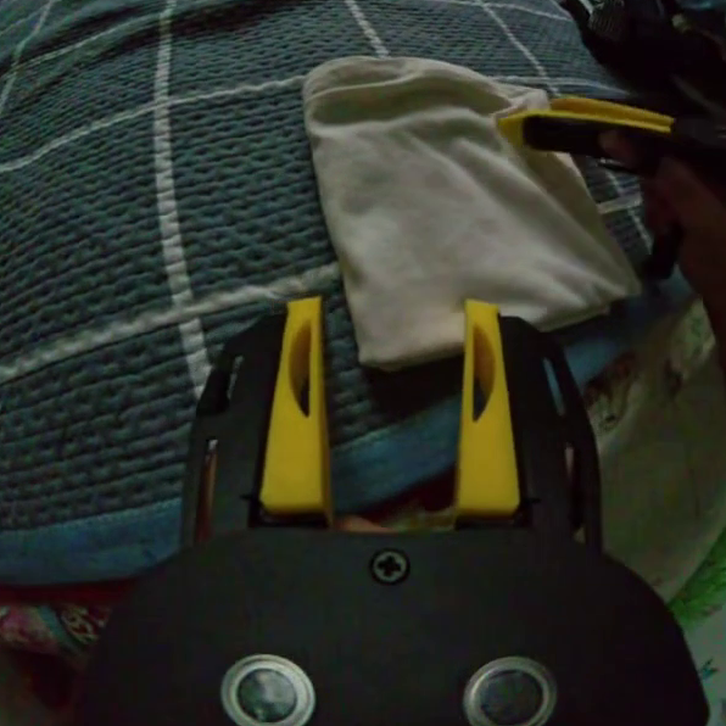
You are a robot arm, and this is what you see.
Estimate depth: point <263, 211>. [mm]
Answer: 203 millimeters
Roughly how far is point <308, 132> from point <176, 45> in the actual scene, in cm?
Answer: 20.2 centimeters
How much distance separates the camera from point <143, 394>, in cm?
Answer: 17.6 centimeters
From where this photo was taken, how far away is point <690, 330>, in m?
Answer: 0.268 meters
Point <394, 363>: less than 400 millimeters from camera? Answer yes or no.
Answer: Yes
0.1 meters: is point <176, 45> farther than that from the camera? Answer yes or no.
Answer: Yes
